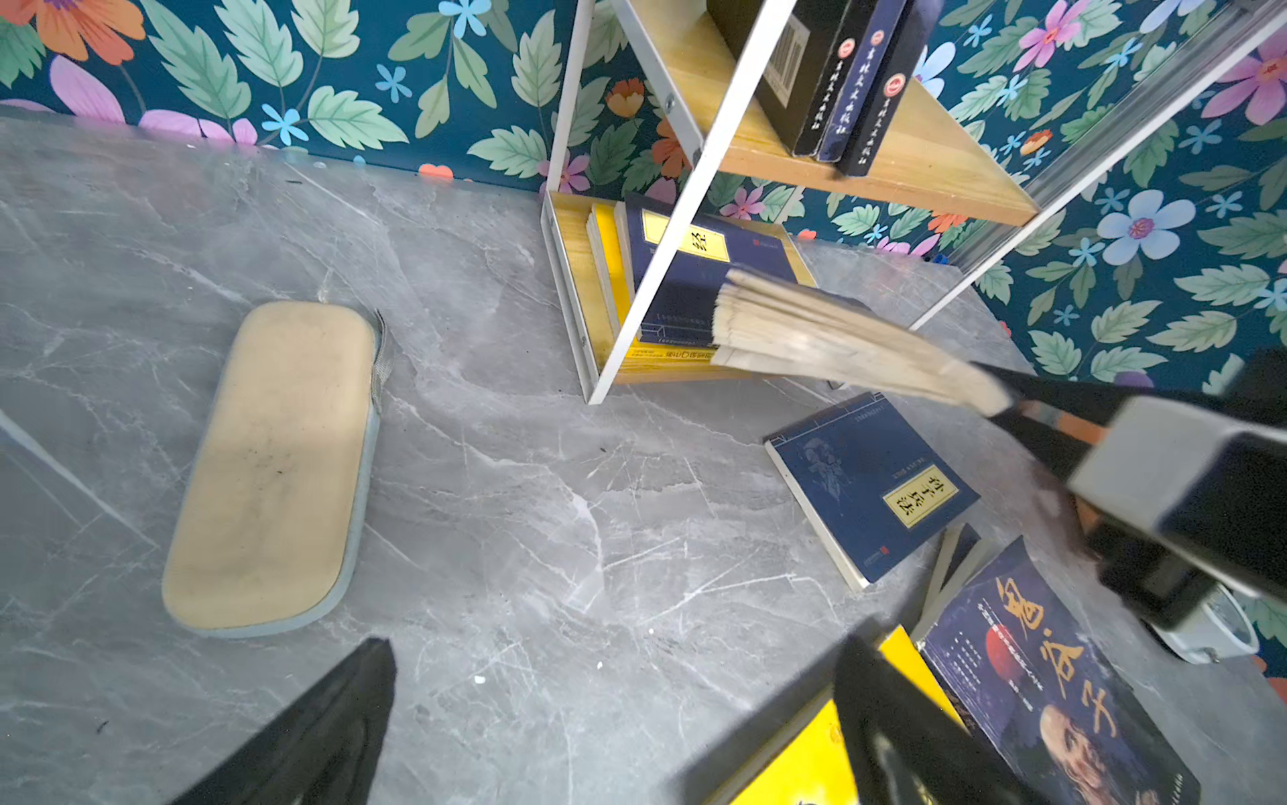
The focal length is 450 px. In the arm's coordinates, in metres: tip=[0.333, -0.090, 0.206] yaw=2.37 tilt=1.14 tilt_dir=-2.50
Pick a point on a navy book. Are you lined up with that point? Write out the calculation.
Navy book: pixel (878, 493)
Where the gripper would land, going straight down: (497, 731)
Error right in the picture ≈ 0.309 m
Error up in the picture ≈ 0.165 m
Picture right, in the arm's axes = (cos(yaw), sin(yaw)) = (cos(2.37), sin(2.37)) = (-0.717, 0.697)
Picture up, in the arm's axes = (-sin(yaw), cos(yaw)) = (-0.697, -0.717)
Move = error right * picture right + error up * picture up = 0.309 * (-0.717, 0.697) + 0.165 * (-0.697, -0.717) = (-0.337, 0.097) m
Target = tip + move = (0.333, -0.090) + (-0.337, 0.097) = (-0.004, 0.007) m
Distance to move = sqrt((-0.337)^2 + 0.097^2) = 0.351 m
Lined up (within 0.02 m)? 0.351 >= 0.02, so no
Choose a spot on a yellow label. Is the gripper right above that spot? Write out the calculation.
Yellow label: pixel (927, 490)
Where the gripper would land, going straight down: (497, 731)
Error right in the picture ≈ 0.368 m
Error up in the picture ≈ 0.175 m
Picture right, in the arm's axes = (cos(yaw), sin(yaw)) = (cos(2.37), sin(2.37)) = (-0.717, 0.697)
Picture up, in the arm's axes = (-sin(yaw), cos(yaw)) = (-0.697, -0.717)
Move = error right * picture right + error up * picture up = 0.368 * (-0.717, 0.697) + 0.175 * (-0.697, -0.717) = (-0.386, 0.131) m
Target = tip + move = (0.333, -0.090) + (-0.386, 0.131) = (-0.053, 0.041) m
Distance to move = sqrt((-0.386)^2 + 0.131^2) = 0.408 m
Lined up (within 0.02 m)? 0.408 >= 0.02, so no
